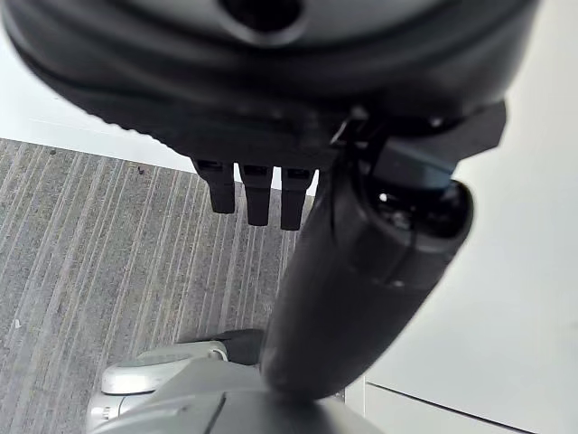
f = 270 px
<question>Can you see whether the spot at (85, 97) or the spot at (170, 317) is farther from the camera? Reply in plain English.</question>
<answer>In terms of distance to the camera, between the spot at (85, 97) and the spot at (170, 317) the larger belongs to the spot at (170, 317).</answer>
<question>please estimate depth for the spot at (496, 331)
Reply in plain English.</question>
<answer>The camera depth at the spot at (496, 331) is 23.0 cm.</answer>
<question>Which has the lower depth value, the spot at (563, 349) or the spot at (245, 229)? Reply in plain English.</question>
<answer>Between the spot at (563, 349) and the spot at (245, 229), the lens is nearest to the spot at (563, 349).</answer>
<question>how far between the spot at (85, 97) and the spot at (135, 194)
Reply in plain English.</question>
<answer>The distance of the spot at (85, 97) from the spot at (135, 194) is about 64.3 cm.</answer>
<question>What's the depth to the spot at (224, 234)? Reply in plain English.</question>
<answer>The distance between the lens and the spot at (224, 234) is 61.5 cm.</answer>
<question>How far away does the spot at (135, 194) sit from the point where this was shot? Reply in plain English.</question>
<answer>The spot at (135, 194) lies at roughly 60.6 cm from the camera.</answer>
